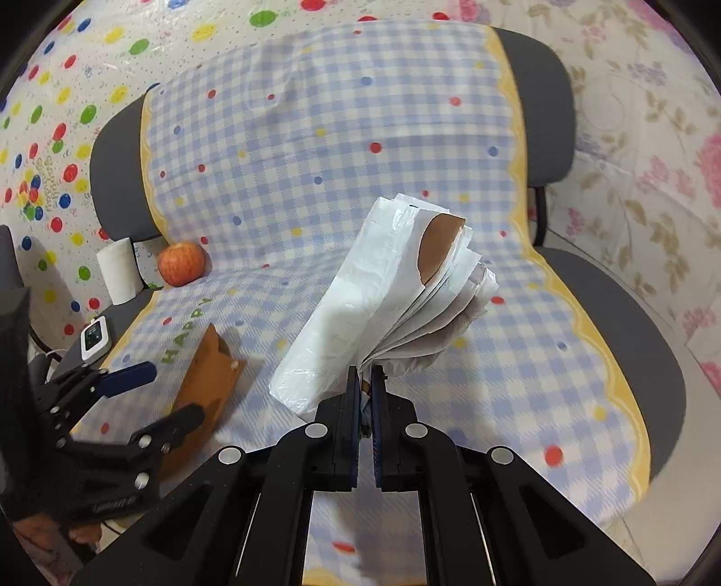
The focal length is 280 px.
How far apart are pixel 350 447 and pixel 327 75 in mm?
400

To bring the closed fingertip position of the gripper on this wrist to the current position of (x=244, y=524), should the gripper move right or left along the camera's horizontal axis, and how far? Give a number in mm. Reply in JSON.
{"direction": "left", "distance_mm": 33}

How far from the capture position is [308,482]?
63 mm

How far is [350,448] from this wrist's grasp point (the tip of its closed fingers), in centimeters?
5.6

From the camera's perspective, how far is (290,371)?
137 mm

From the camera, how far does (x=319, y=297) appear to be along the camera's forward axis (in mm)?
274

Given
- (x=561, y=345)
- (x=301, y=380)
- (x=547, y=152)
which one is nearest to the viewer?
(x=301, y=380)

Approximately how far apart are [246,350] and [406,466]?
0.664 feet

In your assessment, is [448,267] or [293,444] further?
[448,267]

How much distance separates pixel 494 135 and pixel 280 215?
0.32 meters

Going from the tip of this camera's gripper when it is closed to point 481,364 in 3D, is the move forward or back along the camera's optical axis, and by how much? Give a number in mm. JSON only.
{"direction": "forward", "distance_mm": 75}

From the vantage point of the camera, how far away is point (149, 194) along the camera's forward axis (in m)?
0.33

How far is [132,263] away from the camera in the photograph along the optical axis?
0.37 metres

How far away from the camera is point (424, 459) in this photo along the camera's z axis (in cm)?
6.8

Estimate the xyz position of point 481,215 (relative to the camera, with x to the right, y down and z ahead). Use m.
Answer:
(0.168, -0.131, 0.357)

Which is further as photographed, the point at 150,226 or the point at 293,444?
the point at 150,226

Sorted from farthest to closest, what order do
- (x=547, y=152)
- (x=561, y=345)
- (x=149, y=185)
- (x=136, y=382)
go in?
(x=149, y=185), (x=547, y=152), (x=561, y=345), (x=136, y=382)

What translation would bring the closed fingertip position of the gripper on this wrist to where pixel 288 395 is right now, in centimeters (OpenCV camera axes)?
(-3.9, 0.8, 0.3)

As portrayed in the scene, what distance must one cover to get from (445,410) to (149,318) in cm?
39.6

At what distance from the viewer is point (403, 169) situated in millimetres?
336

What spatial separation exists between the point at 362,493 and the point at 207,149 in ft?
1.41

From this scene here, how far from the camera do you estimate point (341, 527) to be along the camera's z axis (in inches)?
4.97

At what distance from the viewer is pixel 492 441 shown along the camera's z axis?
6.02 inches

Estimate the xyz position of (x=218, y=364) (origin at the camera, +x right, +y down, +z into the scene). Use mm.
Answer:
(-111, 44, 189)

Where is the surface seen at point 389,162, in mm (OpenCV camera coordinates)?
(34, -191, 330)

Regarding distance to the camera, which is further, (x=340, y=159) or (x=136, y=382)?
(x=340, y=159)

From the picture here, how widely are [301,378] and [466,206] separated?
13.15 inches
